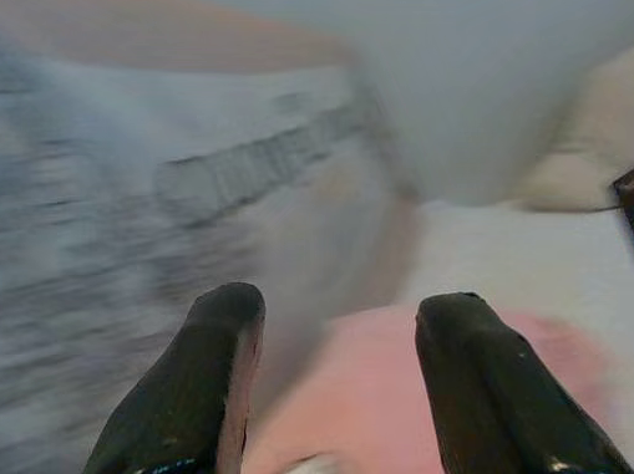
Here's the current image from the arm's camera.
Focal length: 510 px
Input: How far apart are the spot at pixel (629,81) and the spot at pixel (346,460) in real space, point to point? Tell me briefly.
Output: About 96.6 centimetres apart.
Input: Please tell me the depth of the spot at pixel (141,305) as seen from the camera. Tell me briefly.
Output: 32.7 centimetres or so.
Input: Give me the range from the camera to the spot at pixel (300,412). Tell me briefly.
Output: Close to 33.7 centimetres.
Input: In this image, is the spot at pixel (346,460) over 50 centimetres away from the camera?
Output: No.
Input: Determine the distance from the spot at pixel (194,125) to the spot at pixel (300,412). Tell me briefly.
Output: Best guess: 27.2 centimetres.
Input: Tell me if the spot at pixel (194,125) is farther away than the spot at pixel (629,81).
Output: No.
